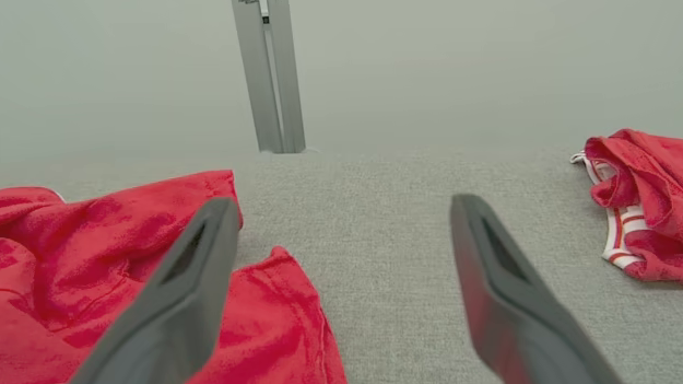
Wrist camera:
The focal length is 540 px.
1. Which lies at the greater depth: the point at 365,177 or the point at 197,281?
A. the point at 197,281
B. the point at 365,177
B.
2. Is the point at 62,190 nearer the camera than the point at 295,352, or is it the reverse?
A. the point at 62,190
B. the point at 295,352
B.
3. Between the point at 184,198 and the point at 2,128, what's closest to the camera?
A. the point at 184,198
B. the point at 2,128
A.
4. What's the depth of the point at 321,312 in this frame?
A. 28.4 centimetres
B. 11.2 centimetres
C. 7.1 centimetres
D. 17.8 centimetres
A.
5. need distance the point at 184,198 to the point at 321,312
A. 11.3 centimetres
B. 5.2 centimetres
A.
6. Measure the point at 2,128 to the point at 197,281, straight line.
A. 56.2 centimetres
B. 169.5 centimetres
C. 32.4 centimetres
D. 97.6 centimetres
D.
